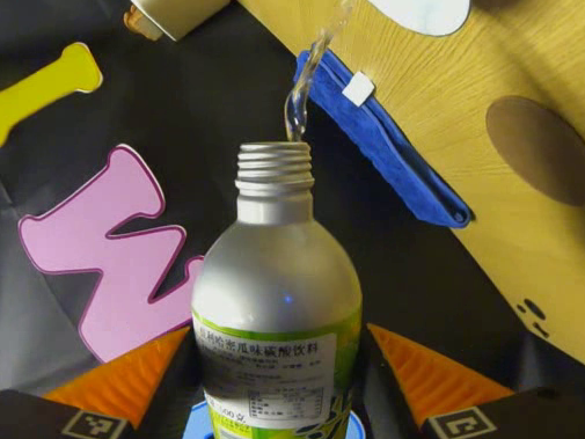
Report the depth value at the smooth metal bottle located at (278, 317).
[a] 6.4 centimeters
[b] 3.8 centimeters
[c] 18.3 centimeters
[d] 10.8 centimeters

d

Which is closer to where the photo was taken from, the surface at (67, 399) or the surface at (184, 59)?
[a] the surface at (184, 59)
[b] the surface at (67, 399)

b

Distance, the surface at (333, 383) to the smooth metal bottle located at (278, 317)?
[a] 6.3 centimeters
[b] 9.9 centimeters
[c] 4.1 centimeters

c

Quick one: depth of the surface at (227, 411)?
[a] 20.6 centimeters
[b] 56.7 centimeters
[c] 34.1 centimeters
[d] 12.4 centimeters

d

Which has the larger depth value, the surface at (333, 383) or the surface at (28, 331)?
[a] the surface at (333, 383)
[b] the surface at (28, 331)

b

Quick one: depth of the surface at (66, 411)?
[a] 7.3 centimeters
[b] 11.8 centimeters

a

